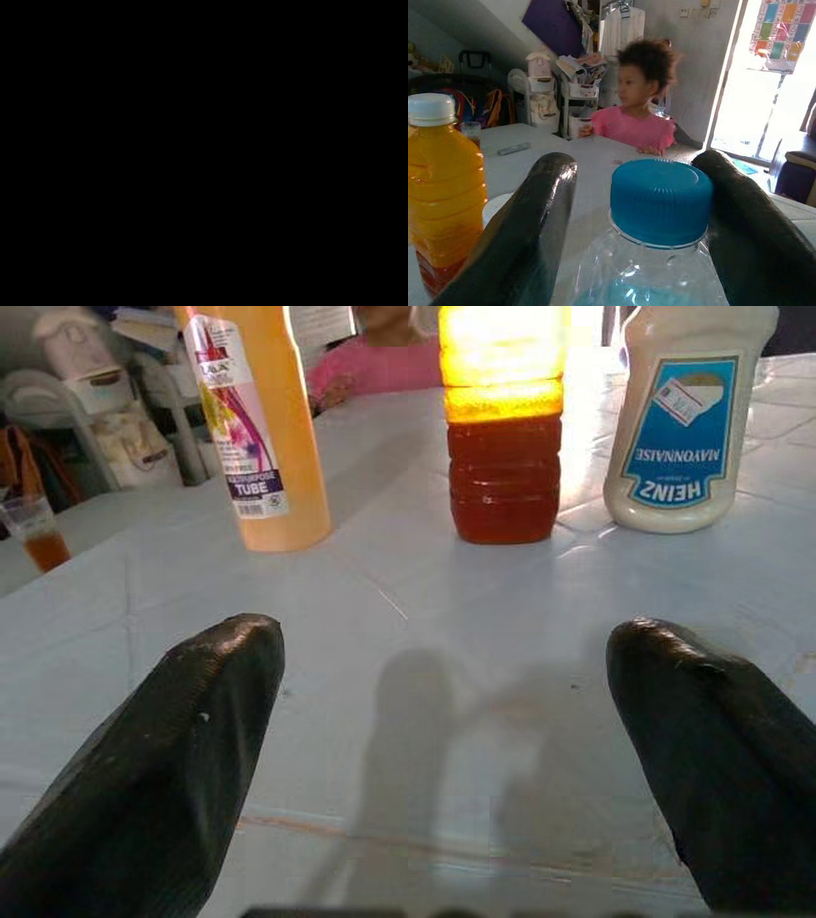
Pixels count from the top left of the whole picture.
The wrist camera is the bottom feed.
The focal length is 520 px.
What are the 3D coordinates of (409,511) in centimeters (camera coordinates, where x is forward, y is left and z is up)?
(33.6, 0.1, 6.4)

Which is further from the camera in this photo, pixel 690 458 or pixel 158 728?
pixel 690 458

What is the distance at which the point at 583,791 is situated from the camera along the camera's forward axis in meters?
0.140

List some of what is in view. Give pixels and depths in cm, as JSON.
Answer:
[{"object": "mayonnaise jar", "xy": [689, 416], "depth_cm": 23.4}]

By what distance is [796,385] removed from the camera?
497mm

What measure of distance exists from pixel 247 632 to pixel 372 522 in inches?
9.75

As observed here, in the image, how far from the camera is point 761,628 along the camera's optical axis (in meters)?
0.192

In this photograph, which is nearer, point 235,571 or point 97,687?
point 97,687

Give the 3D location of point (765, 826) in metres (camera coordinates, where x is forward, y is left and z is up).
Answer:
(0.061, -0.042, -0.025)

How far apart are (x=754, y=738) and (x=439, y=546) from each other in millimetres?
231

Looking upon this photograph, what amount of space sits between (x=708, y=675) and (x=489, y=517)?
0.205 metres

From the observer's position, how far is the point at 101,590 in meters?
0.285

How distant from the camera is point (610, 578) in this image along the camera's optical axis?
23.6 centimetres

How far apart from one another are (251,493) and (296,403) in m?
0.053

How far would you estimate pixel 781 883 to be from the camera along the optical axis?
6.0cm

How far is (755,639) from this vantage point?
7.33 inches

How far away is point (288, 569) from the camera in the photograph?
0.282 meters
